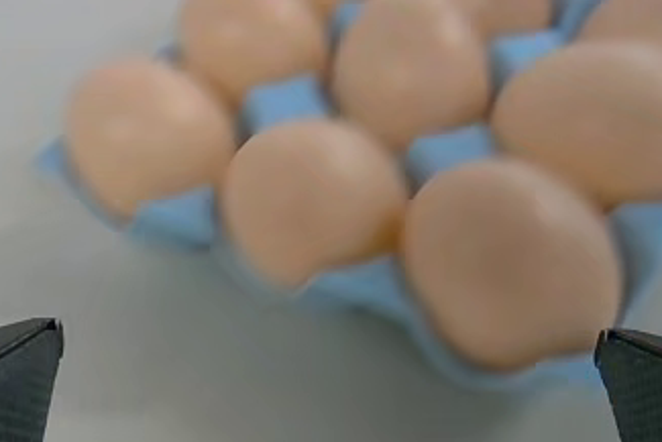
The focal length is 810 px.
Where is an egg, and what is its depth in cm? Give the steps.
Position in the image: (512, 267)
Edges: (486, 161), (535, 363)
Size in the image = √((535 - 486)² + (363 - 161)²) = 208 px
True size ≈ 3.9 cm
Distance from the camera = focal length · true size / size in the image = 810 · 3.9 / 208 = 15.2 cm
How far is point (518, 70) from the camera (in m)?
0.187
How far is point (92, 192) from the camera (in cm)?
18.2
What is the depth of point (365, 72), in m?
0.187
